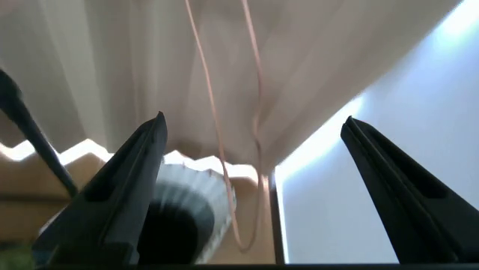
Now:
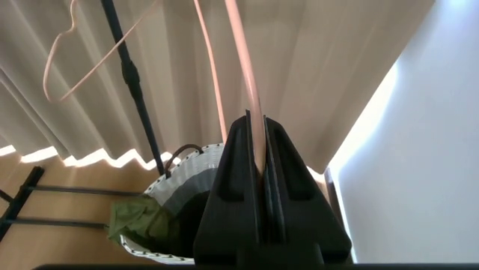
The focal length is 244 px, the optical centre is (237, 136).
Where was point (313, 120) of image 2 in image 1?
[266, 125]
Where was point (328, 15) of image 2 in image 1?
[307, 22]
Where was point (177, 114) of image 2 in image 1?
[102, 105]
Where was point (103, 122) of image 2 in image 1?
out of view
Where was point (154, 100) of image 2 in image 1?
[68, 86]
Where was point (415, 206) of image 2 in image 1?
[357, 242]
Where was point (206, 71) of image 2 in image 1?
[146, 62]
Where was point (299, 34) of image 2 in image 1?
[269, 37]
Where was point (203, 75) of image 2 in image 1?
[141, 66]
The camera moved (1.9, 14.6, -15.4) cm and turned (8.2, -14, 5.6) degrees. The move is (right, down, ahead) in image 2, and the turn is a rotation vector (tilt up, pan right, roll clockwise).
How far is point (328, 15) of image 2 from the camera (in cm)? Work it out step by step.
Same point in image 1: (307, 22)
Lens distortion: small
Corrected for the turn = (307, 22) rotated by (-8.2, 14, -5.6) degrees = (360, 44)
Parallax in x = 360 − 328 = 32 px
Pixels from centre = 360 − 237 = 123 px
Depth = (focal length × move right − pixels from centre × move ahead) / parallax = (244 × 1.9 − 123 × (-15.4)) / 32 = (463.6 − (-1894.2)) / 32 = 2357.8 / 32 = 73.7 cm
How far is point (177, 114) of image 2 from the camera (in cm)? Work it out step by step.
Same point in image 1: (102, 105)
Lens distortion: small
Corrected for the turn = (102, 105) rotated by (-8.2, 14, -5.6) degrees = (172, 151)
Parallax in y = 151 − 114 = 37 px
Pixels from centre = 151 − 136 = 15 px
Depth = (focal length × move down − pixels from centre × move ahead) / parallax = (244 × 14.6 − 15 × (-15.4)) / 37 = (3562.4 − (-231)) / 37 = 3793.4 / 37 = 102.5 cm
